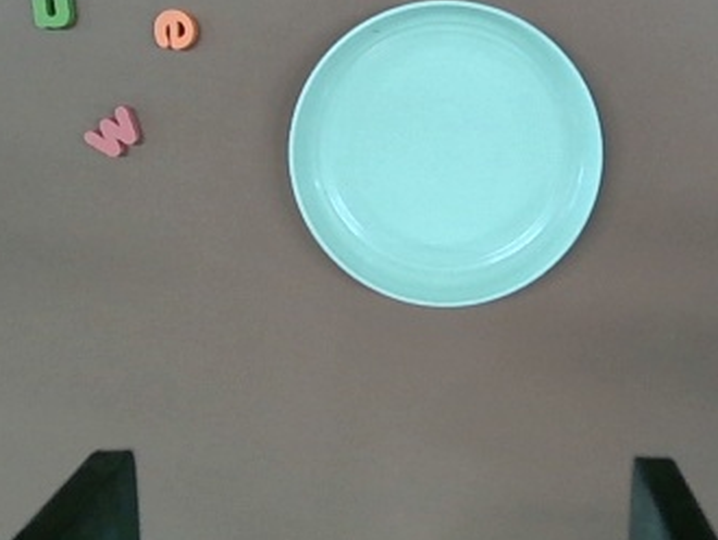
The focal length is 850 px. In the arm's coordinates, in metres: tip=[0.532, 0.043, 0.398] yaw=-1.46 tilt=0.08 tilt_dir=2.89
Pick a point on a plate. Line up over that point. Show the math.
Plate: pixel (444, 149)
Going straight down, the gripper lands at: (441, 144)
Error right in the picture ≈ 0.003 m
Error up in the picture ≈ -0.003 m
Picture right, in the arm's axes = (cos(yaw), sin(yaw)) = (cos(-1.46), sin(-1.46)) = (0.111, -0.994)
Picture up, in the arm's axes = (-sin(yaw), cos(yaw)) = (0.994, 0.111)
Move = error right × picture right + error up × picture up = 0.003 × (0.111, -0.994) + (-0.003) × (0.994, 0.111) = (-0.003, -0.003) m
New position = tip + move = (0.532, 0.043) + (-0.003, -0.003) = (0.529, 0.040) m
Length of the move = √((-0.003)² + (-0.003)²) = 0.004 m
Lined up to begin with (within 0.02 m)? 0.004 < 0.02, so yes
